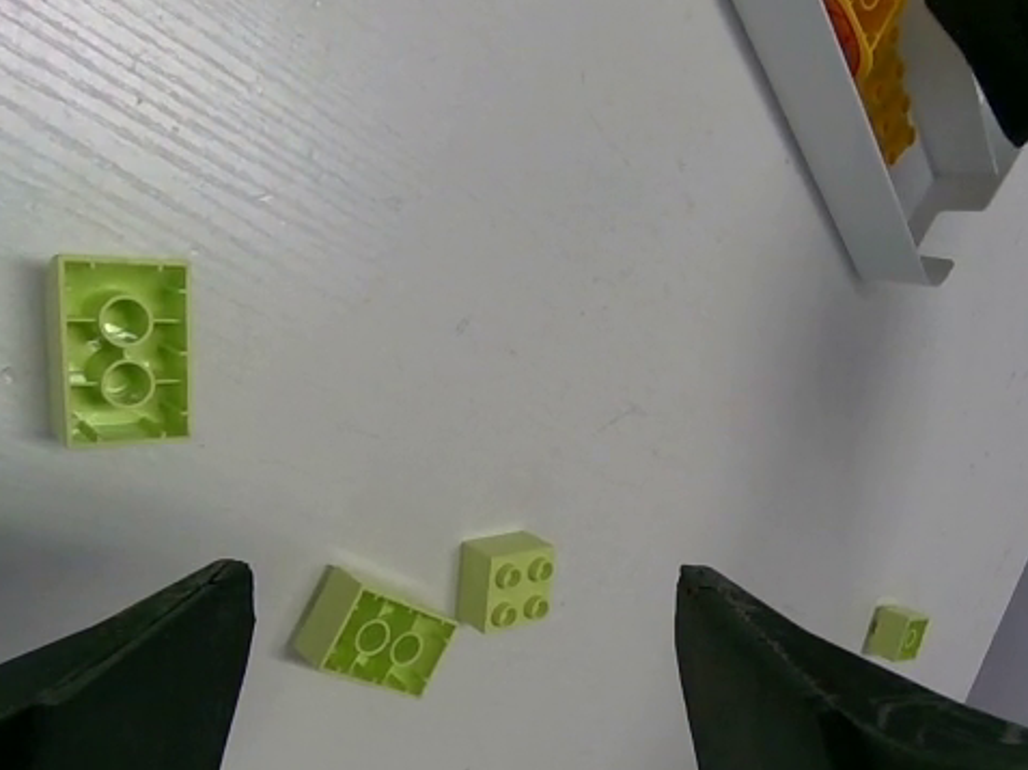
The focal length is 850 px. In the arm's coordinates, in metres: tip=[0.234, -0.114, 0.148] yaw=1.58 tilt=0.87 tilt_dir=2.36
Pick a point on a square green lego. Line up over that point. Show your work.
Square green lego: pixel (507, 583)
Spot straight below the gripper: (179, 433)
Gap right in the image: about 0.108 m
Gap up in the image: about -0.071 m
Image right, in the arm's axes = (cos(yaw), sin(yaw)) = (cos(1.58), sin(1.58)) = (-0.009, 1.000)
Image up, in the arm's axes = (-sin(yaw), cos(yaw)) = (-1.000, -0.009)
Move = gap right * image right + gap up * image up = 0.108 * (-0.009, 1.000) + (-0.071) * (-1.000, -0.009) = (0.070, 0.109) m
Target = tip + move = (0.234, -0.114) + (0.070, 0.109) = (0.304, -0.005) m
Length of the move = sqrt(0.070^2 + 0.109^2) = 0.130 m
Lined up before the move (within 0.02 m)? 0.130 >= 0.02, so no
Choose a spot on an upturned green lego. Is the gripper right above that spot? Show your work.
Upturned green lego: pixel (371, 630)
Spot straight below the gripper: (179, 433)
Gap right in the image: about 0.050 m
Gap up in the image: about -0.073 m
Image right, in the arm's axes = (cos(yaw), sin(yaw)) = (cos(1.58), sin(1.58)) = (-0.009, 1.000)
Image up, in the arm's axes = (-sin(yaw), cos(yaw)) = (-1.000, -0.009)
Move = gap right * image right + gap up * image up = 0.050 * (-0.009, 1.000) + (-0.073) * (-1.000, -0.009) = (0.073, 0.051) m
Target = tip + move = (0.234, -0.114) + (0.073, 0.051) = (0.307, -0.063) m
Length of the move = sqrt(0.073^2 + 0.051^2) = 0.089 m
Lined up (within 0.02 m)? 0.089 >= 0.02, so no
